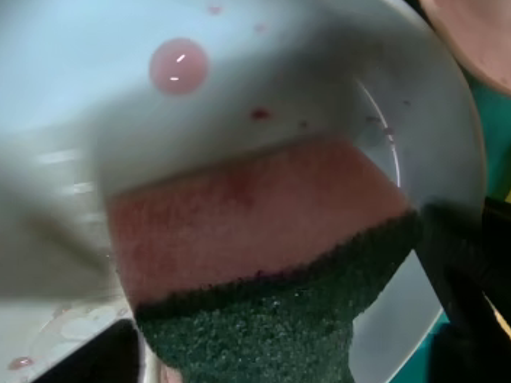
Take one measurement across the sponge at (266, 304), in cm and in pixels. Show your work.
Actual size ~ 4.7 cm
Opposite edges: (145, 339), (397, 268)
Size in pixels = sqrt((397 - 145)**2 + (339 - 268)**2) = 262 px
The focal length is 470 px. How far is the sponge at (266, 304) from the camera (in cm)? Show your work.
Depth = focal length * actual size / size in pixels = 470 * 4.7 / 262 = 8.4 cm
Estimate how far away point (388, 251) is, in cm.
8.7
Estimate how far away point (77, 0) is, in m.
0.065
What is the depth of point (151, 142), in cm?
8.4
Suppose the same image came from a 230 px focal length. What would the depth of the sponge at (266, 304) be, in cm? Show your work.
Depth = focal length * actual size / size in pixels = 230 * 4.7 / 262 = 4.1 cm
